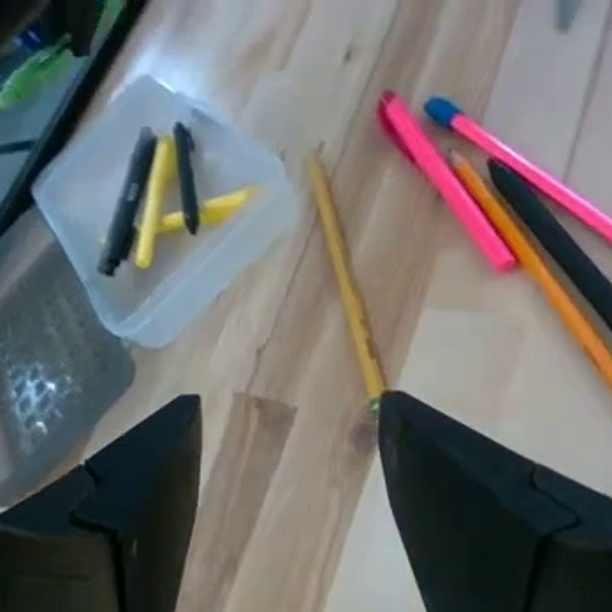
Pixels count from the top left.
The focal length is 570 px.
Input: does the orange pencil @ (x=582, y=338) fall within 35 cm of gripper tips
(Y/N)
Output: Y.
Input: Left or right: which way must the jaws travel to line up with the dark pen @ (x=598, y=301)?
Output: Right.
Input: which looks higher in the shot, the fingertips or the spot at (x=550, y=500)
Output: The fingertips.
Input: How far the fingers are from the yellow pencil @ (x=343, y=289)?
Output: 18.0 cm.
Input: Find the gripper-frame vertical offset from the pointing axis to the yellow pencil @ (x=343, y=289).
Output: Down 2.5 cm.
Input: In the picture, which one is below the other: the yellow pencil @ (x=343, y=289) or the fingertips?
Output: The fingertips.
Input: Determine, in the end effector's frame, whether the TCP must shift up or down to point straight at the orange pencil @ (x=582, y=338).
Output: Down.
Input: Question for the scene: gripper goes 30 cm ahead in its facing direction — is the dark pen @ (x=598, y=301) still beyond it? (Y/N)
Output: N.
